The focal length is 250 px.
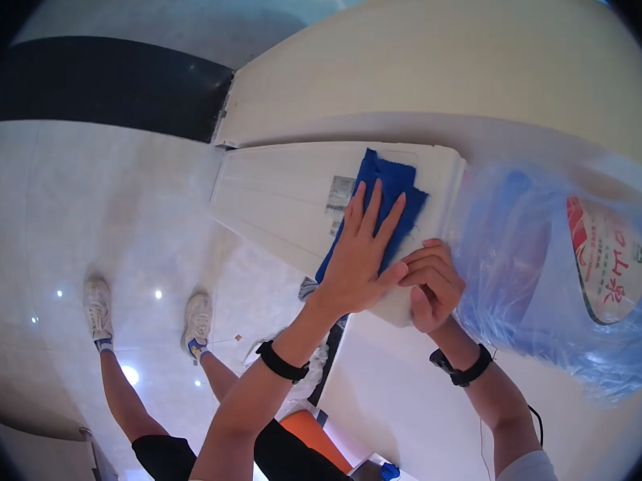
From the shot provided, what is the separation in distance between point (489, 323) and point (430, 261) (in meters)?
0.11

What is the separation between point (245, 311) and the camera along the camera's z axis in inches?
40.93

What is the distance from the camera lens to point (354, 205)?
0.33 meters

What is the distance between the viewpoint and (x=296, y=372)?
29.5 centimetres

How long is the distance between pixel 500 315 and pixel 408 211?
0.563 feet

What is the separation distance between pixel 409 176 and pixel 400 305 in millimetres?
164

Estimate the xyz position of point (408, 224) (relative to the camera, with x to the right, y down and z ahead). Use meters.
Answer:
(0.108, -0.020, 0.290)

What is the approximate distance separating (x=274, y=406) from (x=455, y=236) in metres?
0.33

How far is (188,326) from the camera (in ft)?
2.65

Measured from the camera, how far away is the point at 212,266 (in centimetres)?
87.8

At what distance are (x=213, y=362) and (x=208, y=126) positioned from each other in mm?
807

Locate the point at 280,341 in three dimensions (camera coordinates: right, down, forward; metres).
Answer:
(-0.056, 0.136, 0.310)

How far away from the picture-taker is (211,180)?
787mm

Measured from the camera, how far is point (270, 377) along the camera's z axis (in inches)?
10.96

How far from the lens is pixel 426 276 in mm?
248

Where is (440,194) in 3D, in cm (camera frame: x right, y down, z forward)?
(14.7, -5.8, 27.4)

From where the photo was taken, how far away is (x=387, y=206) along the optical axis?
0.30m
